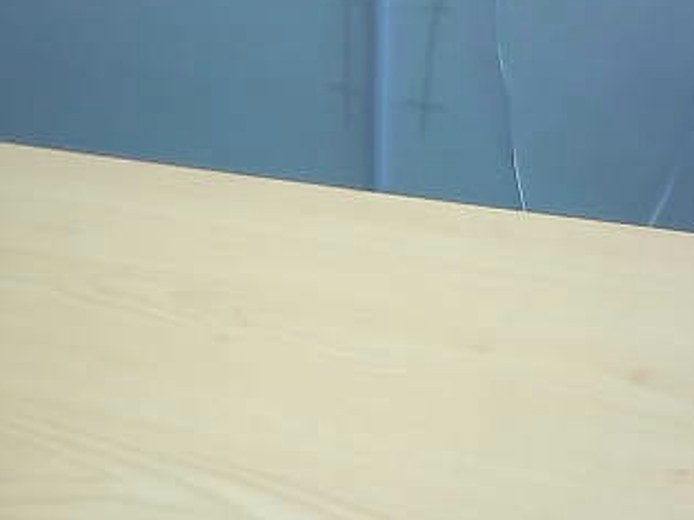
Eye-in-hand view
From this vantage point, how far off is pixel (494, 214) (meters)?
0.81 m from the camera.
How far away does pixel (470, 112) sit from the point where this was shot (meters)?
It's 2.19 m away.
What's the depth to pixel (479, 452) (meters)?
The depth is 0.56 m.
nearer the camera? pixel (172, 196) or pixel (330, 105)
Pixel (172, 196) is in front.
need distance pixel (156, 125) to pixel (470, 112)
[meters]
My estimate is 0.76 m.
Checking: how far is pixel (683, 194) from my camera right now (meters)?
I'd say 2.13 m.
